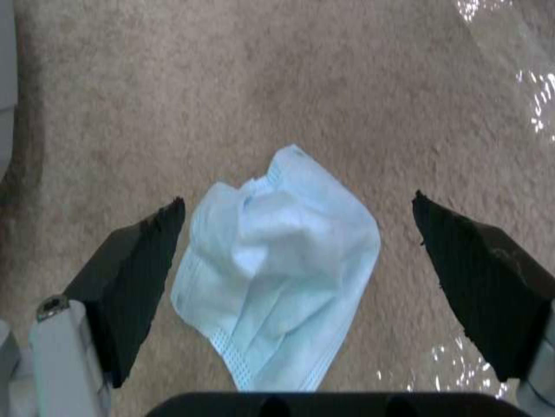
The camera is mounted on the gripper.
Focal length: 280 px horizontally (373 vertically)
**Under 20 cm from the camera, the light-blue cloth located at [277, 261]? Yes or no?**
yes

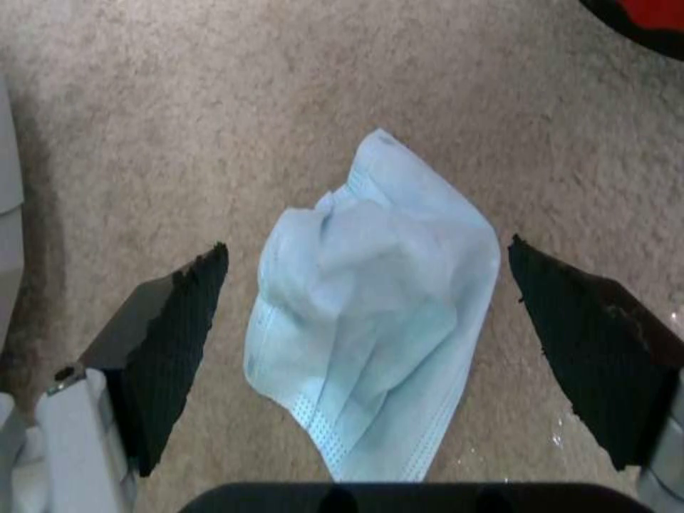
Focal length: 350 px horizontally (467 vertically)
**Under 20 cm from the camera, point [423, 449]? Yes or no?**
yes

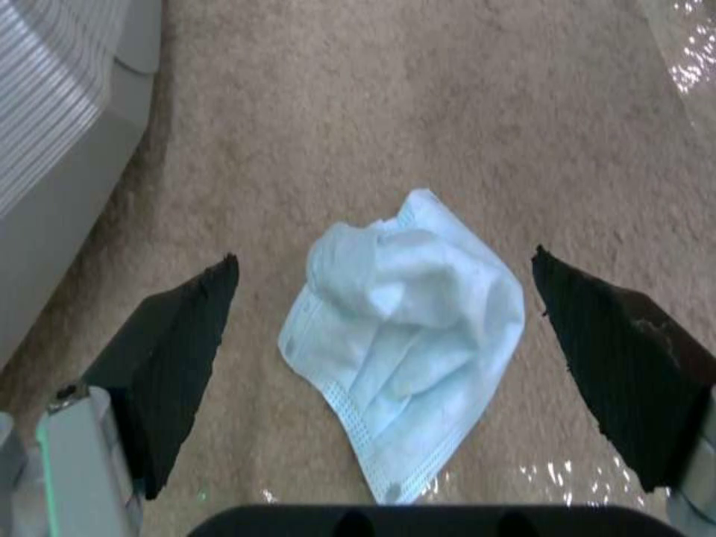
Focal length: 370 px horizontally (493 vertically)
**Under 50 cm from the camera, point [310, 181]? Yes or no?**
yes

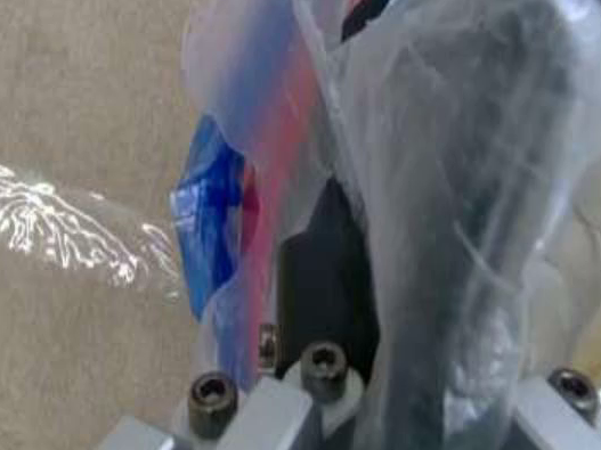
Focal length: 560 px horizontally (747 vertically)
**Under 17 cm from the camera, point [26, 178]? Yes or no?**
no

